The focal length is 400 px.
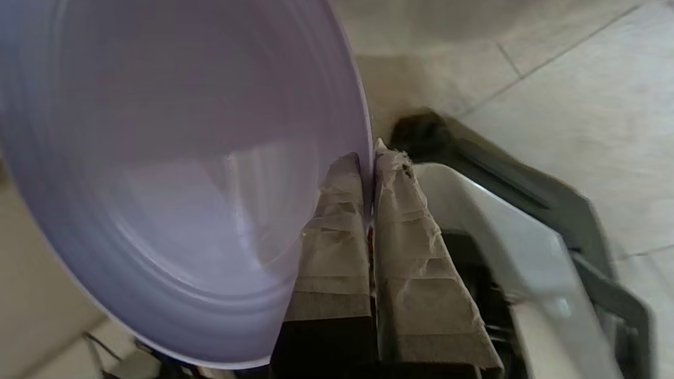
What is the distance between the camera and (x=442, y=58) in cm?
64.1

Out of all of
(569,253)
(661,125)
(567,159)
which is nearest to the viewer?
(569,253)

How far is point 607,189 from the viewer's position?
1.960ft

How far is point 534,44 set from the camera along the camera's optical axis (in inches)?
22.12

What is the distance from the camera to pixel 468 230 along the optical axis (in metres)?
0.47

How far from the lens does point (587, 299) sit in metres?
0.45

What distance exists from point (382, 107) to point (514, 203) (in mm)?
367

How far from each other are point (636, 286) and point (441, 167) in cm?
44.9

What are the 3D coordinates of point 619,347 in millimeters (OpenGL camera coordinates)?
(326, -183, -458)

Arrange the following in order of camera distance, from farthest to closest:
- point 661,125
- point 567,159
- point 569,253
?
point 567,159 → point 661,125 → point 569,253

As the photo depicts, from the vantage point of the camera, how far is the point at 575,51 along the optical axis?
539 millimetres

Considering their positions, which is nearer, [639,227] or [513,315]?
[513,315]

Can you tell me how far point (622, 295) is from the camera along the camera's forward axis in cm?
43.7

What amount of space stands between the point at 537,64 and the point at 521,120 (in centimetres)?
8.7

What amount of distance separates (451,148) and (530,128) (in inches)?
8.90

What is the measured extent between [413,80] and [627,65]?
30.2 cm

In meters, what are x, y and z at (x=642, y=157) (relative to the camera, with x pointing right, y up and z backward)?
(0.428, 0.044, -0.553)

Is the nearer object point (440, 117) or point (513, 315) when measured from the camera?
point (513, 315)

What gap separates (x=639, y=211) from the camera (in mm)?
586

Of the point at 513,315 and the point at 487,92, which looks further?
the point at 487,92

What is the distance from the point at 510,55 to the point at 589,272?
1.070 feet

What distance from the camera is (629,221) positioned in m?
0.60

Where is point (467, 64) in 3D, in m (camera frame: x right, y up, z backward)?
(0.206, 0.198, -0.626)
